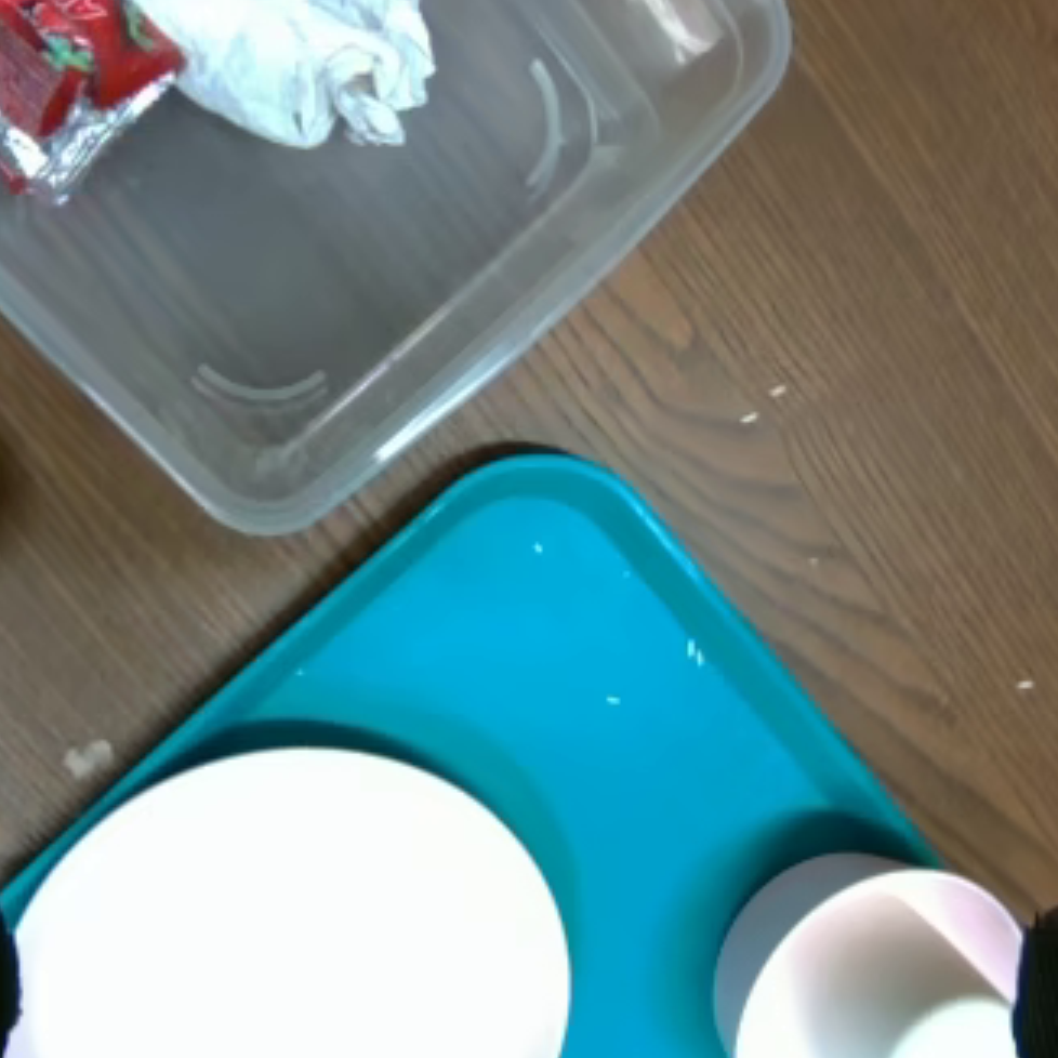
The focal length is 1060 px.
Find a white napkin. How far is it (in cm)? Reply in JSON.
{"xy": [309, 53], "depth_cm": 27.8}
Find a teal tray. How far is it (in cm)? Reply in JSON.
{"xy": [533, 657], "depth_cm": 36.6}
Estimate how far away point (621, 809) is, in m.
0.383
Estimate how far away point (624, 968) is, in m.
0.394
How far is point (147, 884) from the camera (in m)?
0.337
